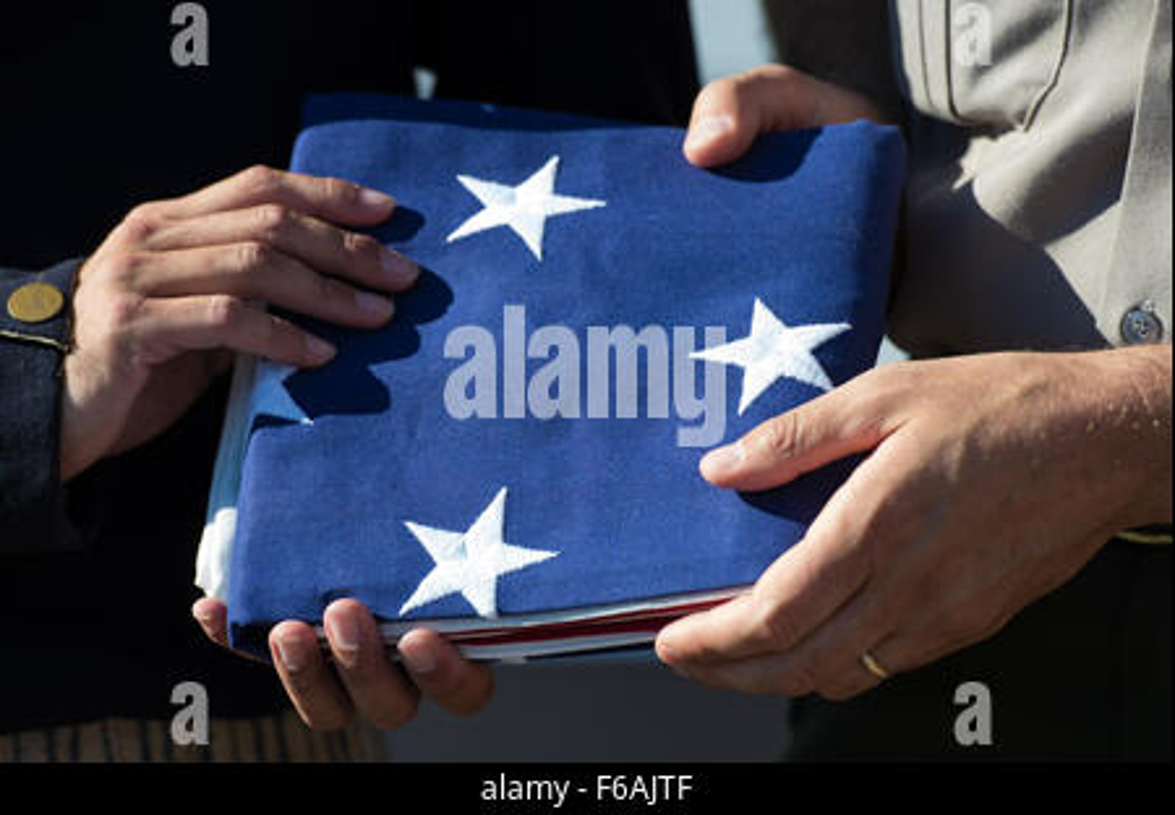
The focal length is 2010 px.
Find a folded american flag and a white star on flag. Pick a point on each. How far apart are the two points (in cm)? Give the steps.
Folded american flag: pixel (549, 377), depth: about 68.3 cm
White star on flag: pixel (471, 560), depth: about 65.6 cm
Gap in the image plane: about 6.5 cm
Depth gap = 68.3 - 65.6 = 2.7 cm
Total distance = sqrt(gap in the image plane^2 + depth gap^2) = sqrt(6.5^2 + 2.7^2) = 7.0 cm
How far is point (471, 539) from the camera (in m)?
0.660
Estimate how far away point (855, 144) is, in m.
0.713
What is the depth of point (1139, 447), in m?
0.671
